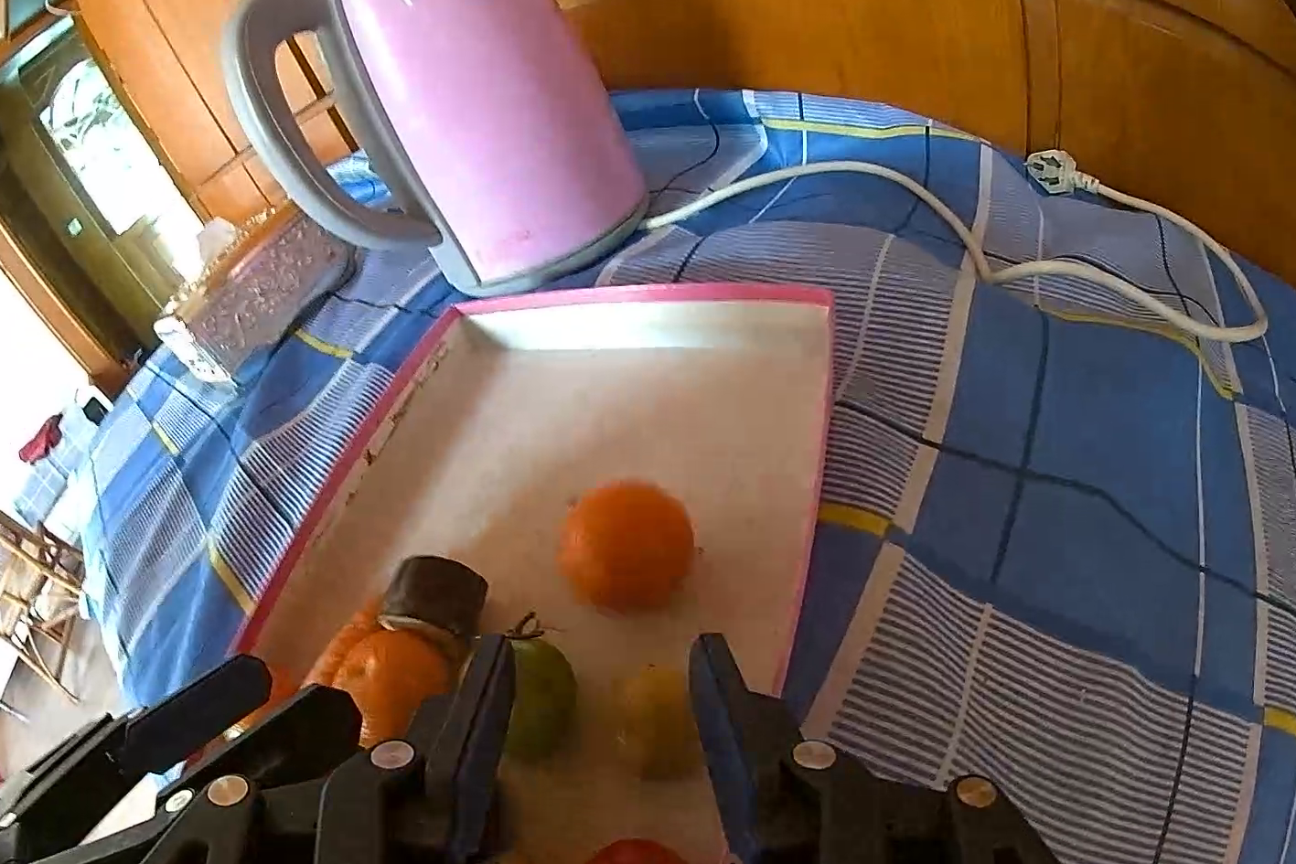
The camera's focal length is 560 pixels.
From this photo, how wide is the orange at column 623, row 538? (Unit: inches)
Side to side, the width of the orange at column 623, row 538 is about 1.5 inches.
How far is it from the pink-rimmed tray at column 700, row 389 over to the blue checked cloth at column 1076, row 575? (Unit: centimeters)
The straight-line distance between the pink-rimmed tray at column 700, row 389 and the blue checked cloth at column 1076, row 575 is 15.6 centimeters.
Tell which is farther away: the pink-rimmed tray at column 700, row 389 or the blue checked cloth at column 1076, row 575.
Between the pink-rimmed tray at column 700, row 389 and the blue checked cloth at column 1076, row 575, the more distant from the lens is the pink-rimmed tray.
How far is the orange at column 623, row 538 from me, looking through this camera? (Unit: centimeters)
From where the picture was taken, the orange at column 623, row 538 is about 15.4 centimeters away.
